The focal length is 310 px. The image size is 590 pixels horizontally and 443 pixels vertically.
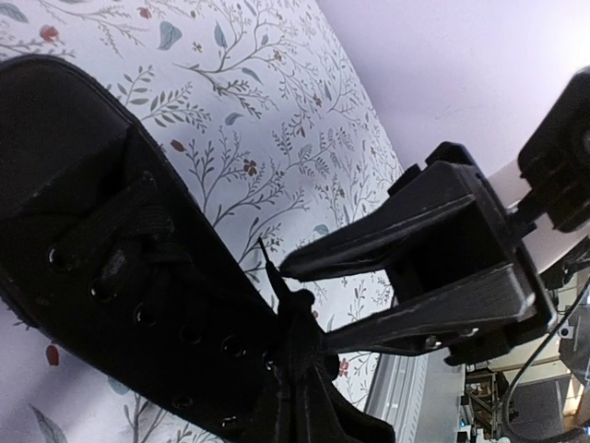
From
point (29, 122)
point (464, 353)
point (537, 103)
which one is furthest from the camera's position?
point (537, 103)

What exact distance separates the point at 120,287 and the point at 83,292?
0.012 m

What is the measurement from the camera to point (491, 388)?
102.35 inches

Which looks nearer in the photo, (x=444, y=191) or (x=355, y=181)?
(x=444, y=191)

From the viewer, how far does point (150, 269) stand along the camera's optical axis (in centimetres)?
9.2

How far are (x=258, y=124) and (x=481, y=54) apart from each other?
520mm

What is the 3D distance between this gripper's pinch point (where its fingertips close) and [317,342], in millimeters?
14

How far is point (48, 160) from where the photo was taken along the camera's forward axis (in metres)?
0.072

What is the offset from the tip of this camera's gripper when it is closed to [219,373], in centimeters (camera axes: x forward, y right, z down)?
(0.7, -2.6, 0.3)

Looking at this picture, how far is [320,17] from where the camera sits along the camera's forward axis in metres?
0.493

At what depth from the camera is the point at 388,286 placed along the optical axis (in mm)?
382

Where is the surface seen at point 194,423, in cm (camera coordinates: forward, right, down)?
(9.8, -3.7, 7.8)

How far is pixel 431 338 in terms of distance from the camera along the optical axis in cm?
11.8

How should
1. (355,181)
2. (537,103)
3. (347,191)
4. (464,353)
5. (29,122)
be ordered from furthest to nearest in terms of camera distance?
(537,103), (355,181), (347,191), (464,353), (29,122)

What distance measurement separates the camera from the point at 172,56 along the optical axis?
184 millimetres

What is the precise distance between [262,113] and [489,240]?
20.2 cm

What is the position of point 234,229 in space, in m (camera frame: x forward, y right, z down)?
(0.194, -0.036, 0.007)

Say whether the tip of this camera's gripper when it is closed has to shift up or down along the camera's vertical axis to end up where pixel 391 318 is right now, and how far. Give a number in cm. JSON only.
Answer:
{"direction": "up", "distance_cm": 2.0}

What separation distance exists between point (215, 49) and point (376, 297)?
0.302m

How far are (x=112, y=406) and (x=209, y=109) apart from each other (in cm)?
18.5

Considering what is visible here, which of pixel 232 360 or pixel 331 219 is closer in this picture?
pixel 232 360

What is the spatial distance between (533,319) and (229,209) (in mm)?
177

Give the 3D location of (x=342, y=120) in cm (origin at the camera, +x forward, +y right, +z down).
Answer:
(40.8, 6.8, -13.1)

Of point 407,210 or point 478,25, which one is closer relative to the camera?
point 407,210

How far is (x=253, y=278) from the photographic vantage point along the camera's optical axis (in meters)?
0.196

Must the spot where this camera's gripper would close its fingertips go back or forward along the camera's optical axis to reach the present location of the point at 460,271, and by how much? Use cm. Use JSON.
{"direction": "forward", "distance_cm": 2.9}

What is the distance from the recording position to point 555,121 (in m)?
0.075
